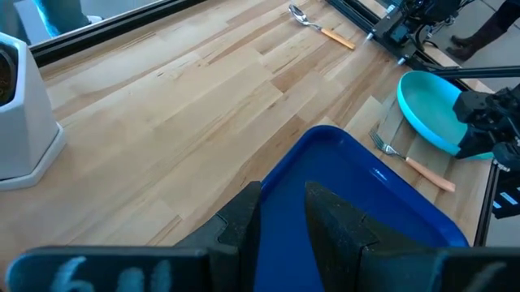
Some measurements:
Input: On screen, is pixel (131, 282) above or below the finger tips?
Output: below
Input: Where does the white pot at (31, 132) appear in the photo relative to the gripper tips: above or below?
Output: above
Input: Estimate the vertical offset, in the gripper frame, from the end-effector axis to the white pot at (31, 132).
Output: 0.9 inches down
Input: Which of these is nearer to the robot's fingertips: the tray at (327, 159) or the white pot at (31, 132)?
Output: the white pot
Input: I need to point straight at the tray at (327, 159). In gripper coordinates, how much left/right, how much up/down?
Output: 4.2 inches right / 5.0 inches down
